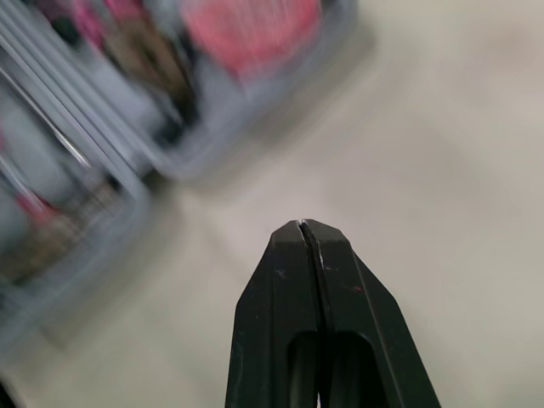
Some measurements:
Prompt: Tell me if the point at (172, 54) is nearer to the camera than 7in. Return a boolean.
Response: True

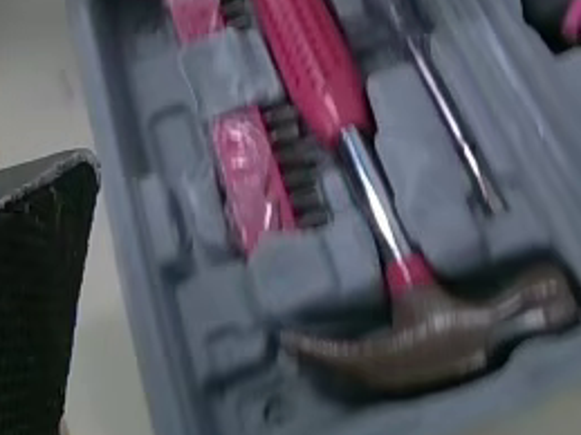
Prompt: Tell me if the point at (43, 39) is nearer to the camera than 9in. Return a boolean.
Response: False

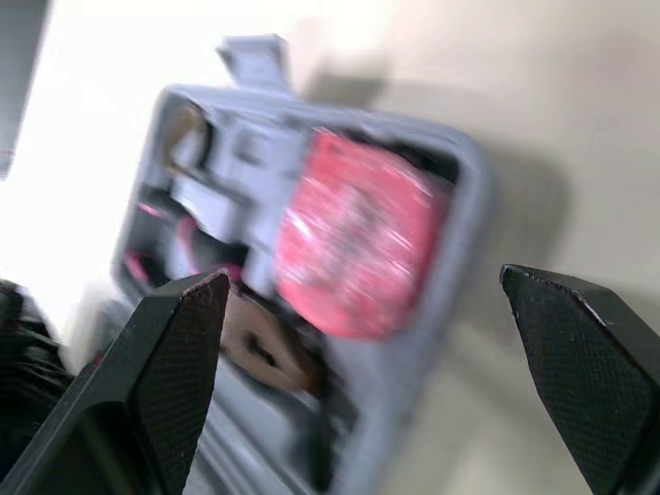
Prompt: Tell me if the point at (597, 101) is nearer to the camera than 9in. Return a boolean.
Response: True

